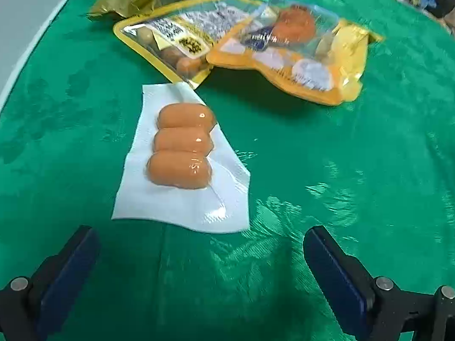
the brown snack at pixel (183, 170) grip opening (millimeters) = 18
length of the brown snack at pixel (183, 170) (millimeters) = 34
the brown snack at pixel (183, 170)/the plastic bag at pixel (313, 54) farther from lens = plastic bag
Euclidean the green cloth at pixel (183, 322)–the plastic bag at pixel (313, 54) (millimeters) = 196
